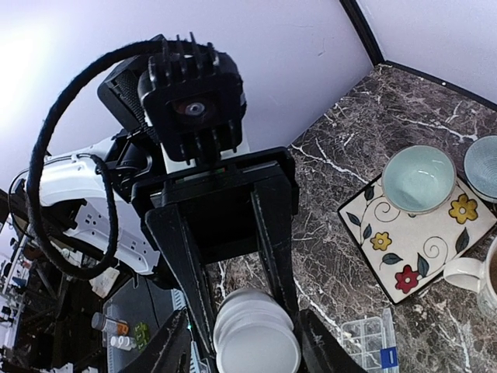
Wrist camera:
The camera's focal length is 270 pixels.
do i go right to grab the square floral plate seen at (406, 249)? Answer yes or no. Yes.
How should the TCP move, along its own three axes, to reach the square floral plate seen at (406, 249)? Right: 10.0 in, down: 5.9 in, forward: 8.4 in.
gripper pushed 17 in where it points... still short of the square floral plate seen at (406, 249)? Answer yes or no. No.
